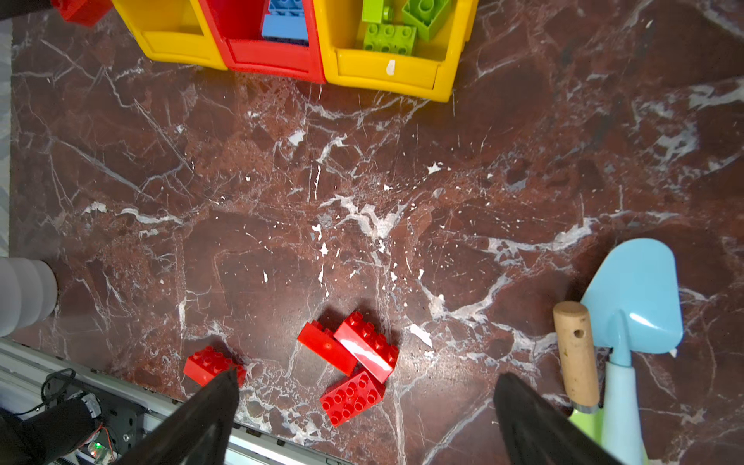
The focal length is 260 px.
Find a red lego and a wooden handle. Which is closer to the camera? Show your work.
Red lego: at (316, 338), depth ≈ 26.7 cm
Wooden handle: at (569, 312), depth ≈ 20.3 cm
Comparison: 20.3 < 26.7
Closer to the camera: wooden handle
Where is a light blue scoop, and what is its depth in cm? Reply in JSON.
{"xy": [631, 297], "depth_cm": 21.1}
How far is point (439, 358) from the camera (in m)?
0.27
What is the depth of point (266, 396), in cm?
32.1
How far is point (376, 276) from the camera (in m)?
0.28
